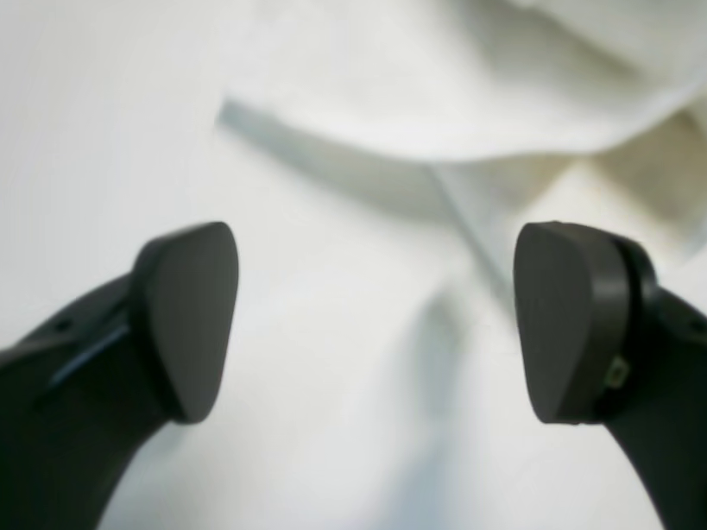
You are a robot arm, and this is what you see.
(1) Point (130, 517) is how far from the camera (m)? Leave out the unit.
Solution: 0.160
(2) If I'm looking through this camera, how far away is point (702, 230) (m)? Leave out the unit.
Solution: 0.143
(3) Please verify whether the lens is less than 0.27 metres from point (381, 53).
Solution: yes
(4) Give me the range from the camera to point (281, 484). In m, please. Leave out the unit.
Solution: 0.155
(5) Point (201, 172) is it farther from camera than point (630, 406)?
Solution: yes
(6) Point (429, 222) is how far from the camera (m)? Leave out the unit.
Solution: 0.147
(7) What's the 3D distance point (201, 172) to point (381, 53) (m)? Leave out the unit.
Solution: 0.065
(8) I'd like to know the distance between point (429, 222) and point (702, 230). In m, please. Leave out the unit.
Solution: 0.089
